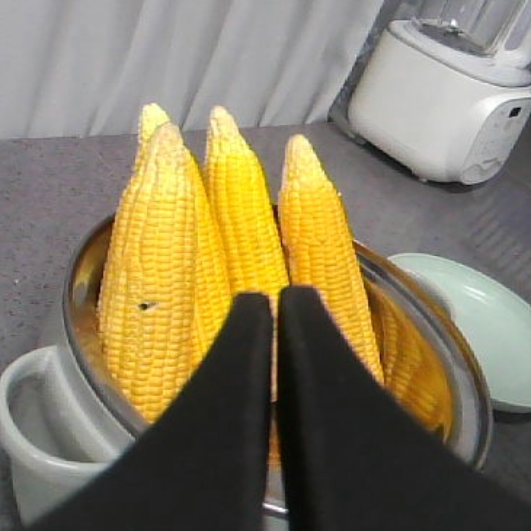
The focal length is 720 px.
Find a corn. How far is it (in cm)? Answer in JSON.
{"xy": [313, 220], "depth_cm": 35.7}
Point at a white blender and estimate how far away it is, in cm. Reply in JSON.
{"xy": [442, 101], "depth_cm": 92.7}
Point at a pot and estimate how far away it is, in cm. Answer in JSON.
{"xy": [64, 421], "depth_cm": 31.8}
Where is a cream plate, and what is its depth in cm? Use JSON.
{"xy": [524, 358], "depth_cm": 69.5}
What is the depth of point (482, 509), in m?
0.062
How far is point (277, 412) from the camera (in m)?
0.106
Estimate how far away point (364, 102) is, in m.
0.992
